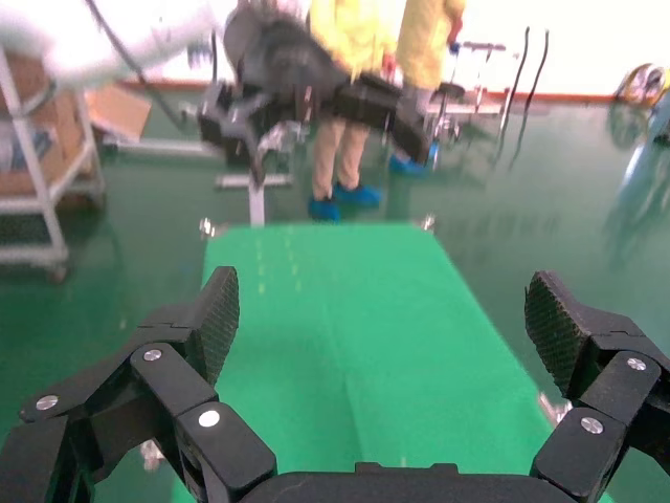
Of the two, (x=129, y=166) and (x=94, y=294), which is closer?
(x=94, y=294)

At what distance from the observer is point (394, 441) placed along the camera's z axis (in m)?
0.674

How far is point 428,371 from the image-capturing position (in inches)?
30.86

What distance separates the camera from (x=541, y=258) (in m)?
2.185

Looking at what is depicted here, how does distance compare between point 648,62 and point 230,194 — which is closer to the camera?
point 230,194

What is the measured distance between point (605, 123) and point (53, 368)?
4.139 meters

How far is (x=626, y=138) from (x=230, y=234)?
3.516 meters

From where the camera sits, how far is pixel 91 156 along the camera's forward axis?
2.289m

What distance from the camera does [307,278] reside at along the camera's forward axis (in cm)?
99.4

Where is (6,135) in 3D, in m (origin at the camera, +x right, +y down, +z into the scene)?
(-1.167, -0.412, 1.673)

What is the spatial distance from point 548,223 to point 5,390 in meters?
2.467

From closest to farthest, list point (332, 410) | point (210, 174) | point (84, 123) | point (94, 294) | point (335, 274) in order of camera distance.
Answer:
1. point (332, 410)
2. point (335, 274)
3. point (94, 294)
4. point (84, 123)
5. point (210, 174)

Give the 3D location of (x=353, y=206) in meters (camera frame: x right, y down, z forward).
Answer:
(0.106, -0.250, 2.581)

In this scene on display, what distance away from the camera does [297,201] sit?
2443 millimetres

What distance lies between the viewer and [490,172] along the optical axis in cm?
296.0

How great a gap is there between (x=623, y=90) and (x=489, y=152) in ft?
6.406

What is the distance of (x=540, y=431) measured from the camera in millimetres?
686

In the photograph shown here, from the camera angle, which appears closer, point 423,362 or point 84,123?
point 423,362

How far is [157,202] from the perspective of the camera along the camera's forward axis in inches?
92.59

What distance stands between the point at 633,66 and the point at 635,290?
3.031 metres

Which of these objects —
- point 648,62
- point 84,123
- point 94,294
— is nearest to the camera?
point 94,294

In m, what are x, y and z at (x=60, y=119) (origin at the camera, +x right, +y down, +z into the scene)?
(-1.127, -0.539, 1.922)

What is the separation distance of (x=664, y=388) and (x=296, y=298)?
0.863 meters
